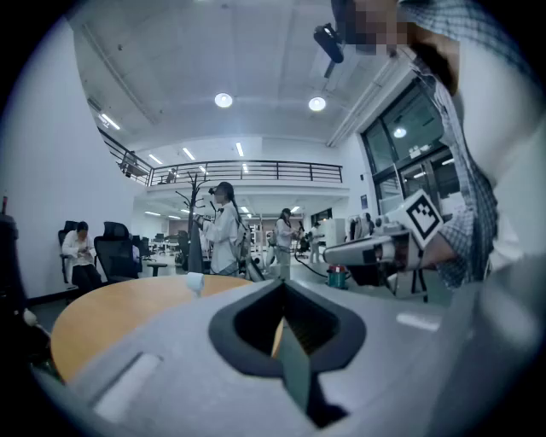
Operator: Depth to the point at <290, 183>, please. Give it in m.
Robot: About 3.705 metres.
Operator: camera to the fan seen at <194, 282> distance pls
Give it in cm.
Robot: About 33.5 centimetres.
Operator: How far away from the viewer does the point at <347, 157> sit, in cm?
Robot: About 390.0 centimetres.
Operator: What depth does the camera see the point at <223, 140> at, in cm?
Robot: About 451.3 centimetres.
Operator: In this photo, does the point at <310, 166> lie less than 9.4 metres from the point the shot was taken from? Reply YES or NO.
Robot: YES.
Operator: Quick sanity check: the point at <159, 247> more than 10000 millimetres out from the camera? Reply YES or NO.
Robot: NO.
